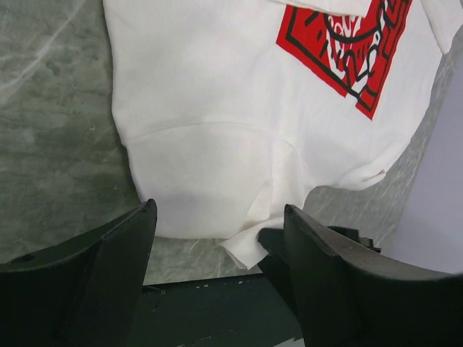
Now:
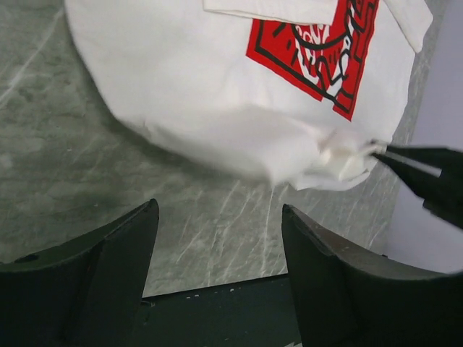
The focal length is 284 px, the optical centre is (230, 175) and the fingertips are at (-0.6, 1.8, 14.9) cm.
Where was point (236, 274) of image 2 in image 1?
[247, 267]
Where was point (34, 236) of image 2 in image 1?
[52, 214]
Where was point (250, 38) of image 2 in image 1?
[282, 25]
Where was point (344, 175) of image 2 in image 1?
[360, 175]
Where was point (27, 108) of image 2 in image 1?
[53, 82]
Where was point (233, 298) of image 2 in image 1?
[241, 290]
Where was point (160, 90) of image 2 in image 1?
[186, 74]
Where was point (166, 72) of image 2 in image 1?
[193, 55]
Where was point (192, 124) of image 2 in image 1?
[214, 115]
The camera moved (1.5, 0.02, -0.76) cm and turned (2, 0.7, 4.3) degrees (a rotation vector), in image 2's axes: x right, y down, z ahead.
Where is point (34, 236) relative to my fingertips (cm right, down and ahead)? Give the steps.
In image 1: (52, 214)
Lens distortion: small
Corrected for the turn = (52, 214) rotated by (-2, -0.7, -4.3) degrees = (50, 238)
Disparity in x = 50 - 34 = 16 px
Pixels from centre = 50 - 230 = -180 px
Depth = (focal length * move right - pixels from centre * move ahead) / disparity = (284 * 1.5 - (-180) * (-0.76)) / 16 = (426 - 136.8) / 16 = 289.2 / 16 = 18.1 cm
Right of the camera: about -12.7 cm
Down from the camera: about 3.9 cm
From the fingertips = (right, down, depth) - fingertips = (-12.7, 3.9, 18.1) - (-0.6, 1.8, 14.9) = (-12.1, 2.1, 3.2) cm
If I closed now, would that point be between the fingertips? no
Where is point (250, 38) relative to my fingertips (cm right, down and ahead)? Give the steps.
In image 1: (282, 25)
Lens distortion: small
Corrected for the turn = (282, 25) rotated by (-2, -0.7, -4.3) degrees = (267, 34)
Disparity in x = 267 - 250 = 17 px
Pixels from centre = 267 - 230 = 37 px
Depth = (focal length * move right - pixels from centre * move ahead) / disparity = (284 * 1.5 - 37 * (-0.76)) / 17 = (426 - (-28.12)) / 17 = 454.12 / 17 = 26.7 cm
Right of the camera = (x - centre x) * depth / focal length = (250 - 230) * 26.7 / 284 = 1.9 cm
Down from the camera = (y - centre y) * depth / focal length = (38 - 175) * 26.7 / 284 = -12.9 cm
From the fingertips = (right, down, depth) - fingertips = (1.9, -12.9, 26.7) - (-0.6, 1.8, 14.9) = (2.5, -14.7, 11.8) cm
If I closed now, would that point be between the fingertips? no
